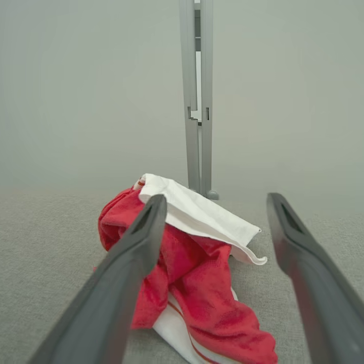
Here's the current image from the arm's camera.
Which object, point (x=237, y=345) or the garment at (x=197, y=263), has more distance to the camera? The garment at (x=197, y=263).
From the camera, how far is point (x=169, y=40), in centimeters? 67.0 centimeters.
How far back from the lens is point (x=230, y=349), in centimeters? 18.5 centimeters.
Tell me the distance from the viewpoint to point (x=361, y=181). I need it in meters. 0.662 meters.
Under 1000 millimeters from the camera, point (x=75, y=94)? Yes.
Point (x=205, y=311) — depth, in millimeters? 196 millimeters.
